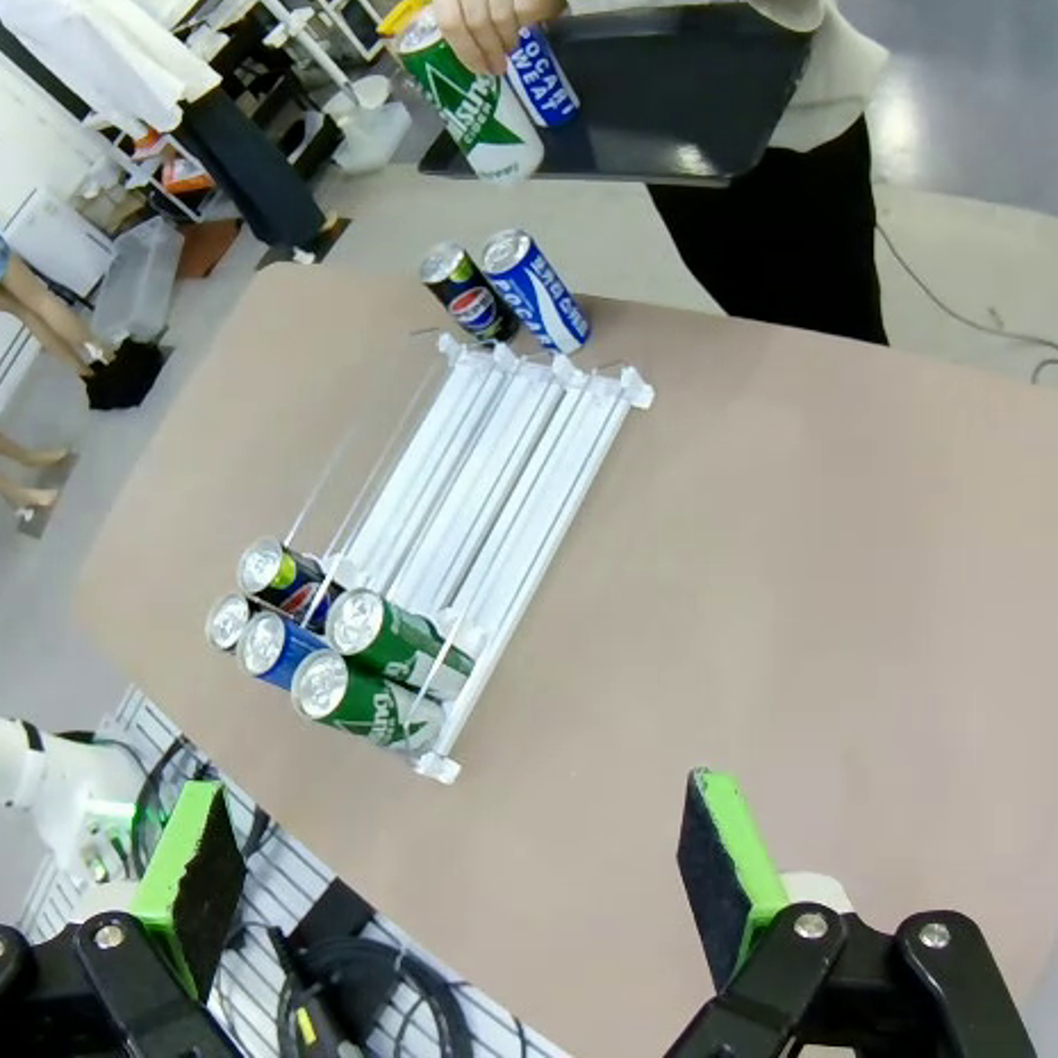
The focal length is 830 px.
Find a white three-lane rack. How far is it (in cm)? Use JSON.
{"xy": [458, 522], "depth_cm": 75.7}
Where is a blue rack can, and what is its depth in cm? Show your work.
Location: (276, 642)
Opposite edges: (261, 678), (293, 623)
Size in the image = sqrt((293 - 261)^2 + (678 - 623)^2) = 64 px
Real size: about 4.9 cm
Depth = focal length * real size / size in the image = 830 * 4.9 / 64 = 63.5 cm
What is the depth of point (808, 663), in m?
0.55
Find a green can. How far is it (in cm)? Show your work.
Location: (362, 704)
Opposite edges: (353, 732), (379, 679)
Size in the image = sqrt((379 - 353)^2 + (732 - 679)^2) = 59 px
Real size: about 4.4 cm
Depth = focal length * real size / size in the image = 830 * 4.4 / 59 = 61.9 cm
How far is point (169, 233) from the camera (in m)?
3.14
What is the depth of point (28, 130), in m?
3.27
